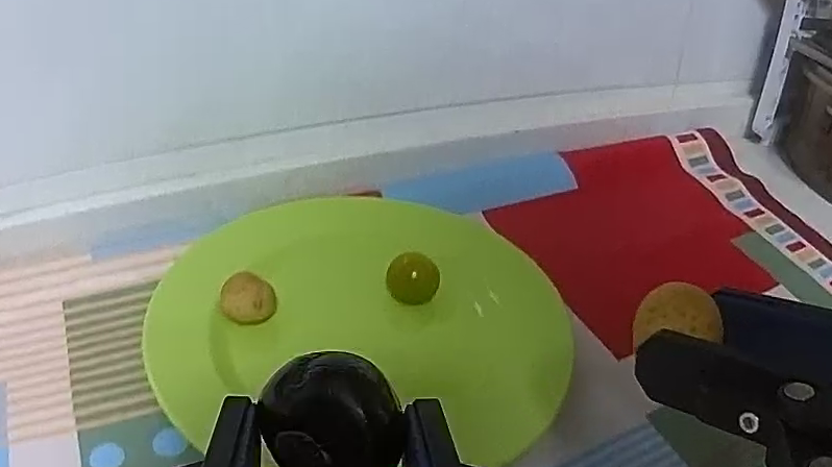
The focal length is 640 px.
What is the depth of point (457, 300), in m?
0.35
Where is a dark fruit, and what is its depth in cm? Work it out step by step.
Pixel: (328, 414)
Edges: (275, 462), (390, 388)
Apparent size = sqrt((390 - 275)^2 + (462 - 388)^2) = 137 px
Actual size ≈ 2.5 cm
Depth = focal length * actual size / apparent size = 640 * 2.5 / 137 = 11.7 cm
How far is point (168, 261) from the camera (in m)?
0.38
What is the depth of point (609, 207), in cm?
44.1
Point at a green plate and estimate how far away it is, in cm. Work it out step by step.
Pixel: (491, 348)
Edges: (146, 313), (571, 341)
Apparent size = sqrt((571 - 146)^2 + (341 - 313)^2) = 426 px
Actual size ≈ 22.1 cm
Depth = focal length * actual size / apparent size = 640 * 22.1 / 426 = 33.2 cm
